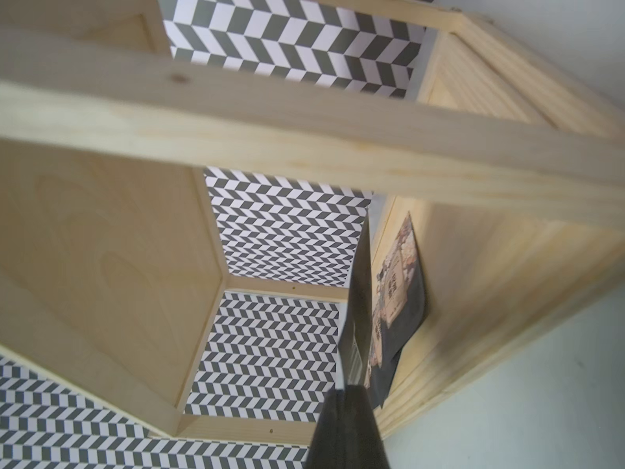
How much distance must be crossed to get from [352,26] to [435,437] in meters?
0.370

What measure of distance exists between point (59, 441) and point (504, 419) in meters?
0.931

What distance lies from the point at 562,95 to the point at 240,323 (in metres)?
0.847

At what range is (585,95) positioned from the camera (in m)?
0.078

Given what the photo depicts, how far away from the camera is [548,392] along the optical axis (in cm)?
8.3

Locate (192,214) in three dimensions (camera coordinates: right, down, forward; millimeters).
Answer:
(-114, -17, 263)

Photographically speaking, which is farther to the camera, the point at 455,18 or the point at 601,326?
the point at 455,18

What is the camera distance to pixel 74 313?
0.148m

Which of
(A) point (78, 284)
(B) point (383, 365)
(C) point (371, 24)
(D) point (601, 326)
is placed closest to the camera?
(D) point (601, 326)

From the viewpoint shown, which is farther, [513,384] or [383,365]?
[383,365]

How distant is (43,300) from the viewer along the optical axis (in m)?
0.132

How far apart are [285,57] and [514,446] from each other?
39.2cm

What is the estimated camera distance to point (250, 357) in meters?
0.760

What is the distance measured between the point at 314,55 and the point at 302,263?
1.633 ft

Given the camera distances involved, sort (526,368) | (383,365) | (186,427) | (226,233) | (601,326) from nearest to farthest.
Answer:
(601,326), (526,368), (383,365), (186,427), (226,233)

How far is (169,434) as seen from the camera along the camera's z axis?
0.246 meters

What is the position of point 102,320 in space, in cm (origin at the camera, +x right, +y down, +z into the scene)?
(-12.7, 4.9, 16.6)

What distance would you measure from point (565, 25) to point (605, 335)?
0.107 m

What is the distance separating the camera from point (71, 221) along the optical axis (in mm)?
142

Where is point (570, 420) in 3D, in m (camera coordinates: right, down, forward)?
(0.081, 0.055, 0.075)

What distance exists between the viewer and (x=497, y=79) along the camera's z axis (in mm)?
108

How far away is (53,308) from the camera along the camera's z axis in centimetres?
13.7
